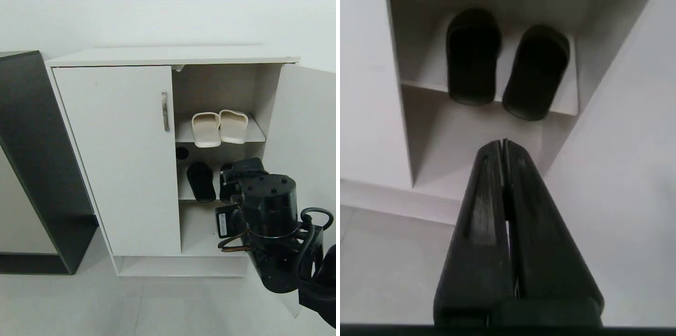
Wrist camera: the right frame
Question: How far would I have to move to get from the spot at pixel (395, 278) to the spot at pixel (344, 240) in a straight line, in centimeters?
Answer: 17.0 centimeters

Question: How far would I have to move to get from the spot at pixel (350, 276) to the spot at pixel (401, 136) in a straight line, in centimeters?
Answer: 49.1 centimeters

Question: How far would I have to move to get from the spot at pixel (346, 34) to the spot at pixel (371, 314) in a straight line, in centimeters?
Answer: 62.6 centimeters

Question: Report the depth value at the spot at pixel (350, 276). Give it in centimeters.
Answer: 71.9 centimeters

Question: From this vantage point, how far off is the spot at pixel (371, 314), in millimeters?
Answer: 678 millimeters

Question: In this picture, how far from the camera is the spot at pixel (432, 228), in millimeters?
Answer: 792 millimeters

